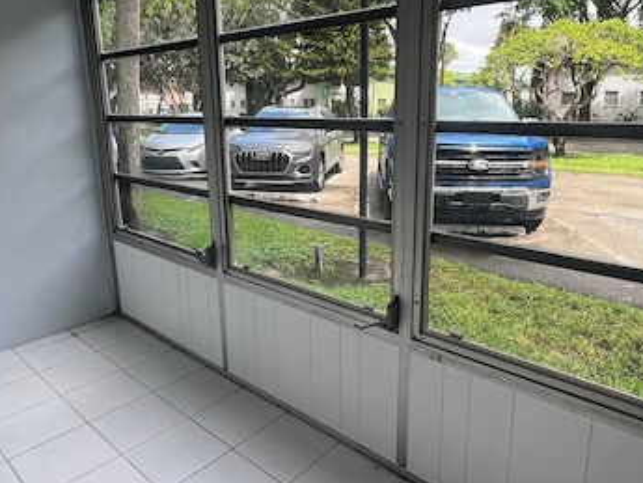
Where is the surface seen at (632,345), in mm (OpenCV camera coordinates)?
(1237, 405, 1746)

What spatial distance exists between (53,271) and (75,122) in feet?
3.29

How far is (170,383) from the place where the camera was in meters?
2.61

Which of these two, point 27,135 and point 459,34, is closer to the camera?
point 459,34

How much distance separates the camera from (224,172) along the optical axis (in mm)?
2268

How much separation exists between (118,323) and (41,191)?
3.44 feet

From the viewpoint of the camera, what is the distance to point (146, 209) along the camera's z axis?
3.10 metres

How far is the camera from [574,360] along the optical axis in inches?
61.8

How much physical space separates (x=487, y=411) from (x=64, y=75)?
10.0 feet

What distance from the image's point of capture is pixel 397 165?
1597mm

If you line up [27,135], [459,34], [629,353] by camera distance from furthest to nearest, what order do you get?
[27,135], [629,353], [459,34]

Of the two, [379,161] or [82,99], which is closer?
[379,161]

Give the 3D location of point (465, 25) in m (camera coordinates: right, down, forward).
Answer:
(0.48, -0.72, 1.43)

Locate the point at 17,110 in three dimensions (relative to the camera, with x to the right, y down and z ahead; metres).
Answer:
(-1.82, -0.80, 2.74)

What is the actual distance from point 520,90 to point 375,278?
2.99 ft

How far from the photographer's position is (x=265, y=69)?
83.7 inches

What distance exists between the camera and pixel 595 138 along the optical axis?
124 cm

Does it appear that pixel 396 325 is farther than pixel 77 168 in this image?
No

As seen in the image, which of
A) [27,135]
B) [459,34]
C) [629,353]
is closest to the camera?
[459,34]

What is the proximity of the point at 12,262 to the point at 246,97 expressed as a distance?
191cm

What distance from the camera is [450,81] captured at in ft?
4.85

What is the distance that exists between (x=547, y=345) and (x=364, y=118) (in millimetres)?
1137

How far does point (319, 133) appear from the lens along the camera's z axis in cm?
199
